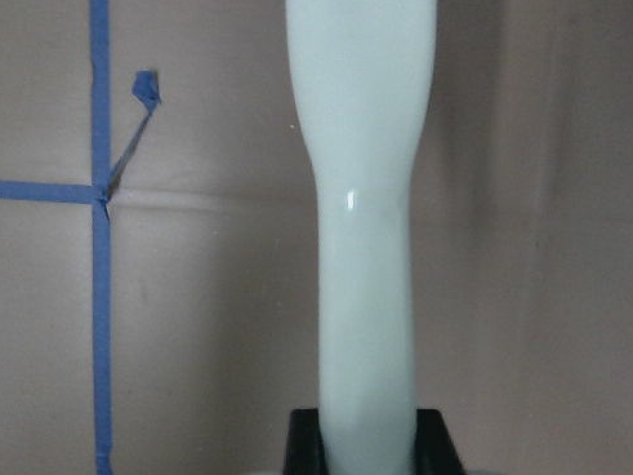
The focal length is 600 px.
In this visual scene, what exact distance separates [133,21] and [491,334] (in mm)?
259

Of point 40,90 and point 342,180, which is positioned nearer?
point 342,180

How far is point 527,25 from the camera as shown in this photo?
0.308 m

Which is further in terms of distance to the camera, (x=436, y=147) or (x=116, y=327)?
(x=116, y=327)

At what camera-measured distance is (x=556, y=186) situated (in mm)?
323

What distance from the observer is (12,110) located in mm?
322

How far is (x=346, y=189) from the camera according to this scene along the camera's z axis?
14.6cm

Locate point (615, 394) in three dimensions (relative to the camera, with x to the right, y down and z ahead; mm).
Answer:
(173, 91, 344)

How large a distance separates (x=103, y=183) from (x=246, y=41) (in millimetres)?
109

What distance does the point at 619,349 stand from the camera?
1.111 ft

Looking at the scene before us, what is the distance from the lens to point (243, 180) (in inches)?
12.84

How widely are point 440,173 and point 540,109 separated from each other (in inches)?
2.46

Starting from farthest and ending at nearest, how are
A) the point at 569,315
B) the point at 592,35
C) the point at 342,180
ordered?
the point at 569,315 → the point at 592,35 → the point at 342,180

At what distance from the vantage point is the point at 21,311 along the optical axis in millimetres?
342

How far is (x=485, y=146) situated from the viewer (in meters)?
0.320

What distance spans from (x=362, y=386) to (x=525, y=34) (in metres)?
0.239

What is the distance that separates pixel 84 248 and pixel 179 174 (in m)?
0.068

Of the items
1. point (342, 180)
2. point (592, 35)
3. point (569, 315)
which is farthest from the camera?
point (569, 315)

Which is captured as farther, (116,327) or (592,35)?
(116,327)

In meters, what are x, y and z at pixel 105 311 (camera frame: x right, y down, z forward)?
(-0.120, 0.042, 0.341)

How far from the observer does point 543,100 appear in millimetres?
315

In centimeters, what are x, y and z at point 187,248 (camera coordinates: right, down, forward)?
(-7.2, 0.6, 33.4)

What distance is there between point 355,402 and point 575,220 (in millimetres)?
232
